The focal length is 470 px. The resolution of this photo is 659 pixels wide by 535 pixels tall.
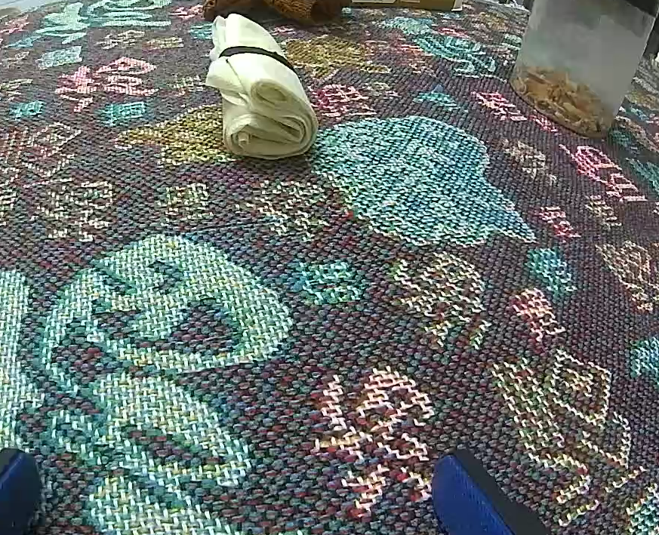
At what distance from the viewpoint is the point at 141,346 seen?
0.121 metres

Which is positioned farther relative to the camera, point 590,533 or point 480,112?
point 480,112

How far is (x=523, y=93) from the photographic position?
0.939 ft

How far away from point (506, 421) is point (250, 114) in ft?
0.458

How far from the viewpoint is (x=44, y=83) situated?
22.6cm

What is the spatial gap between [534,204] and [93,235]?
0.186m

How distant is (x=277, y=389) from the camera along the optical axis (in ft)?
0.393

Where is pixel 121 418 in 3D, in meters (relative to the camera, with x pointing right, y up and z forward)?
(-0.052, -0.038, 0.105)

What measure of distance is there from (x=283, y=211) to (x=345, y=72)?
0.138 meters

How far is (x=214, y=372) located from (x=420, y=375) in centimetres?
5.9

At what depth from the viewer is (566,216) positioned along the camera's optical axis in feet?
0.651

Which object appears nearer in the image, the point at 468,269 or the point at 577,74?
the point at 468,269

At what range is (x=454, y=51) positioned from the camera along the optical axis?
313 millimetres

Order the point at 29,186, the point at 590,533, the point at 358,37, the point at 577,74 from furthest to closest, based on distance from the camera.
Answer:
the point at 358,37
the point at 577,74
the point at 29,186
the point at 590,533

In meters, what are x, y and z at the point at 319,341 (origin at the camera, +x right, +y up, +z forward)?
(-0.003, -0.021, 0.132)

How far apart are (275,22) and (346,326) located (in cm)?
27.2

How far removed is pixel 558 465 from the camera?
0.116m

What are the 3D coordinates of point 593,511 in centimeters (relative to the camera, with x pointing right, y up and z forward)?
(8.2, -6.6, 10.7)

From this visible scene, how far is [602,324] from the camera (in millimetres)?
158

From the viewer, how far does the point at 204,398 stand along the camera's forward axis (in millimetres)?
114

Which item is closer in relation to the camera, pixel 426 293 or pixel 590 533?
pixel 590 533

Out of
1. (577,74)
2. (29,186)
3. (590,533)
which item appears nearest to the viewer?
(590,533)

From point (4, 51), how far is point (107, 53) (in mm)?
106
